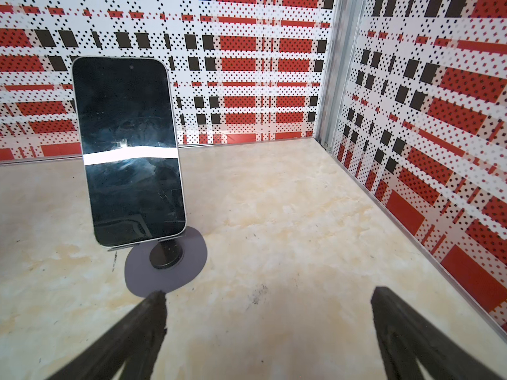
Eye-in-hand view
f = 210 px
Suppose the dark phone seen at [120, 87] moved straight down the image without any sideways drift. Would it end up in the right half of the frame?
no
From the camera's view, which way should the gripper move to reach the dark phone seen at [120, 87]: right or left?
left
